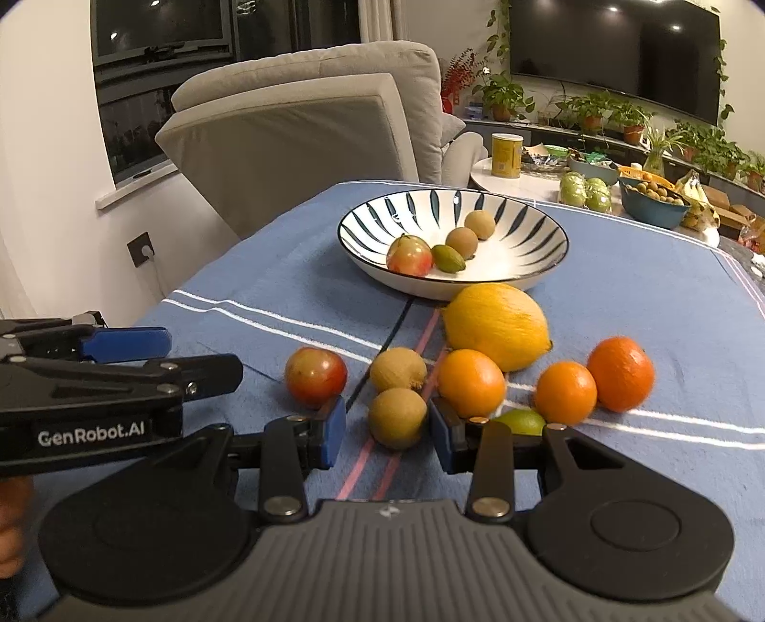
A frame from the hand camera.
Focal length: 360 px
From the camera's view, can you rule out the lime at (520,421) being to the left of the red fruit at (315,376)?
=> Yes.
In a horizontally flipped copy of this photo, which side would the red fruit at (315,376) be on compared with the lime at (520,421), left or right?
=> Right.
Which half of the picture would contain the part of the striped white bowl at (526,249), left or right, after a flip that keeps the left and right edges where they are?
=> Right.
